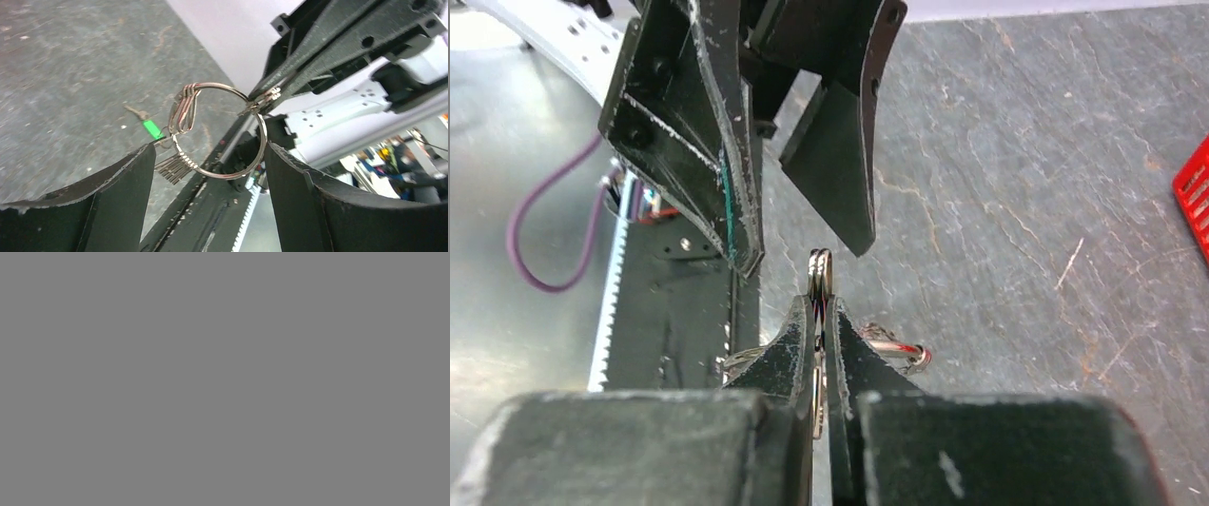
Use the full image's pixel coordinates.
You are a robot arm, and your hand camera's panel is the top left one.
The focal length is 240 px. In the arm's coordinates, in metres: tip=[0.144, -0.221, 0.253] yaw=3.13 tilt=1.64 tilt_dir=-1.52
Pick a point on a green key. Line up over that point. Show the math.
Green key: at (151, 129)
Spot straight below the gripper: (72, 245)
Offset right in the picture ≈ 0.061 m
Offset up in the picture ≈ 0.215 m
Picture right, in the arm's axes = (cos(yaw), sin(yaw)) = (cos(3.13), sin(3.13)) = (-1.000, 0.012)
Picture up, in the arm's axes = (-sin(yaw), cos(yaw)) = (-0.012, -1.000)
Move = offset right · picture right + offset up · picture up = 0.061 · (-1.000, 0.012) + 0.215 · (-0.012, -1.000) = (-0.064, -0.214) m
Target = tip + move = (0.144, -0.221) + (-0.064, -0.214) = (0.080, -0.435) m
Length of the move = √((-0.064)² + (-0.214)²) = 0.223 m
Lined up before moving (within 0.02 m)? 0.223 ≥ 0.02, so no
